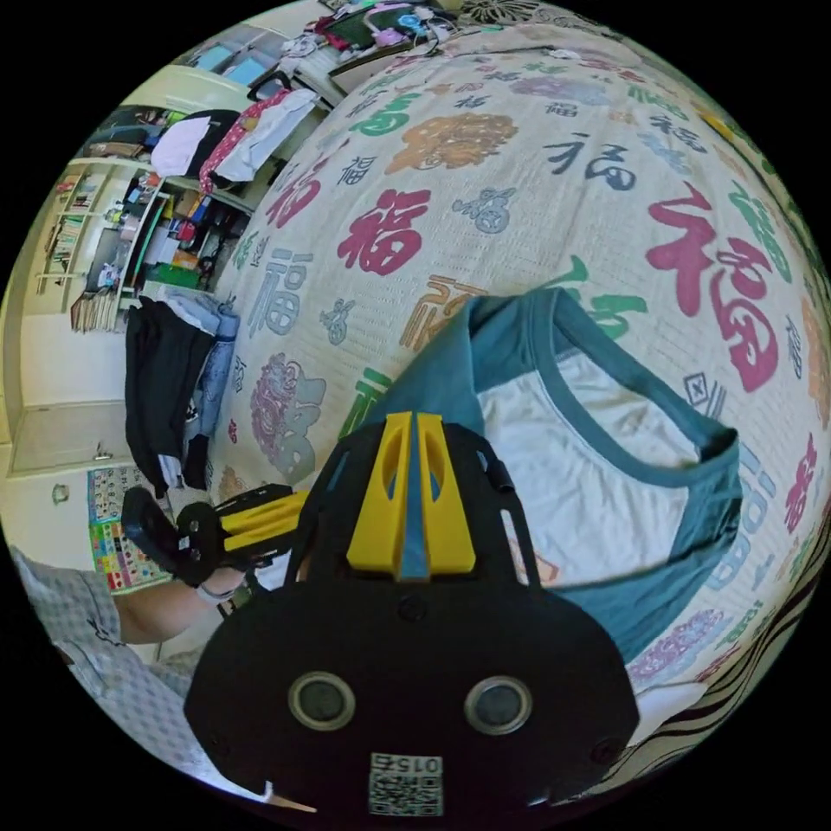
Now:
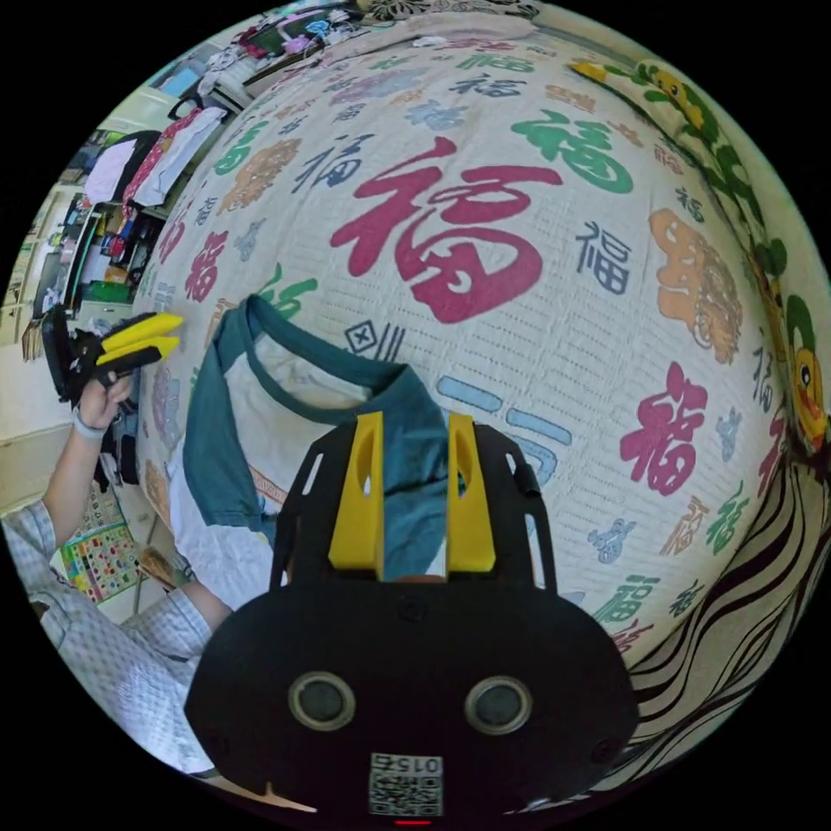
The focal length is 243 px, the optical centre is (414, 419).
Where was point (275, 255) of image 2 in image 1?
[563, 244]
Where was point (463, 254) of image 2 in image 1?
[749, 327]
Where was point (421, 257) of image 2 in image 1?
[730, 318]
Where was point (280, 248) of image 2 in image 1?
[571, 238]
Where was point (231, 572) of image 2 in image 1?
hidden
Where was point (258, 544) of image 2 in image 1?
hidden
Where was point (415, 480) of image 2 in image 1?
[707, 538]
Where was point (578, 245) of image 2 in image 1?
out of view
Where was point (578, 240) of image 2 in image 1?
out of view
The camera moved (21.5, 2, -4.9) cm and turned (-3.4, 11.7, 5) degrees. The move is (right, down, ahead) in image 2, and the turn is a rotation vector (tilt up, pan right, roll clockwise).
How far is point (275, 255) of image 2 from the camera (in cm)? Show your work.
Match in image 1: (563, 244)
Lens distortion: too large to triangulate
Depth ~ 19.4 cm
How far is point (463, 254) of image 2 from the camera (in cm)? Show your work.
Match in image 1: (749, 327)
Lens distortion: too large to triangulate
Depth ~ 15.8 cm
